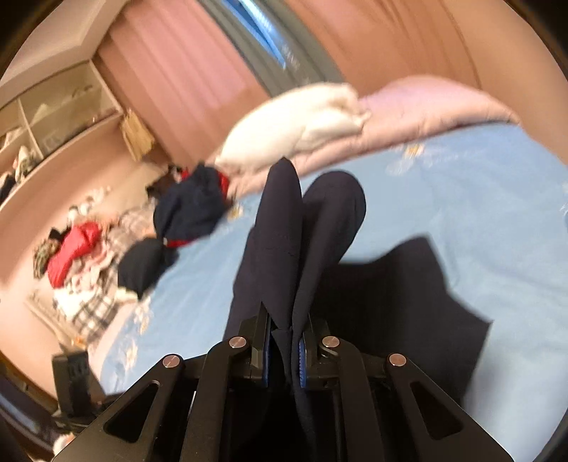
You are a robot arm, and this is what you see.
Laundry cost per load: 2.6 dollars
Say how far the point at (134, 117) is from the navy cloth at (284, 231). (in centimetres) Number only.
158.5
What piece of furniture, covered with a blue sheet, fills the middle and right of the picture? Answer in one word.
Bed
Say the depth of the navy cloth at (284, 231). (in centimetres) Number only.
11.0
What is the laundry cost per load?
The laundry cost per load is 2.6 dollars.
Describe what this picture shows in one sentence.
A gripper holds up a dark piece of fabric over a bed with a blue sheet, with pillows at the far end and piles of clothes to the left.
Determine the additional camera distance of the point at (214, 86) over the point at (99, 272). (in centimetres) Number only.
26.9
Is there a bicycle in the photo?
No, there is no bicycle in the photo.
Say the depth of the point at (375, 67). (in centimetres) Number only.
69.3
